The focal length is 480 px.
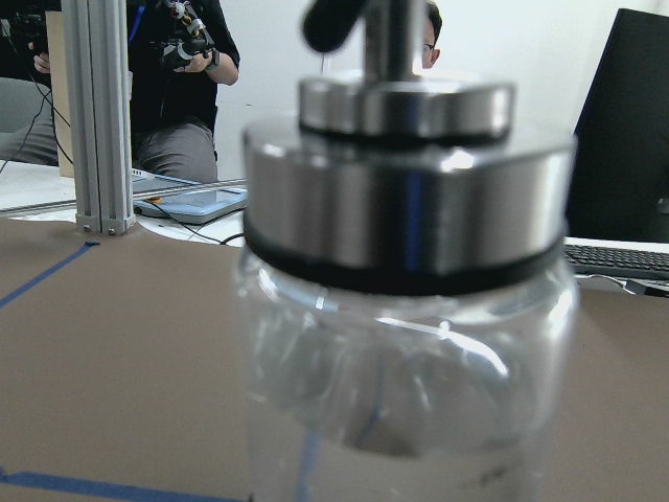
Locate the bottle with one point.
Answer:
[409, 345]

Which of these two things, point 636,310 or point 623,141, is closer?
point 636,310

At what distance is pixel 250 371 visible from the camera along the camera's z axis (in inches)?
13.27

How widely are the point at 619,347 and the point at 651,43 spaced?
1.330 feet

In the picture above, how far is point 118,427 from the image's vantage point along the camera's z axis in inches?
12.77

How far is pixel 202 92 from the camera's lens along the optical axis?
5.260 feet

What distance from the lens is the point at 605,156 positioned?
69.2cm

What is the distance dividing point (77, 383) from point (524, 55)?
2406mm

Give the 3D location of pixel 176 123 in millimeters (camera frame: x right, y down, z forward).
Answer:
(-508, -400, 1539)

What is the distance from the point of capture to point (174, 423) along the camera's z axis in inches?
13.16

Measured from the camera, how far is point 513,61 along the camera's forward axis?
2.275m

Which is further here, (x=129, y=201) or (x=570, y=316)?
(x=129, y=201)

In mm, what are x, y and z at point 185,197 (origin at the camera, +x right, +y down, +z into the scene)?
(-331, -115, 1064)

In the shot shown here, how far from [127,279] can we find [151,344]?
0.443 ft

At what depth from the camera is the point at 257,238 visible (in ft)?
1.232

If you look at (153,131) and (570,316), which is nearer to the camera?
(570,316)

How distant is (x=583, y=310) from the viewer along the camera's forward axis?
58.1 centimetres

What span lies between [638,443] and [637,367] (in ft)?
0.416
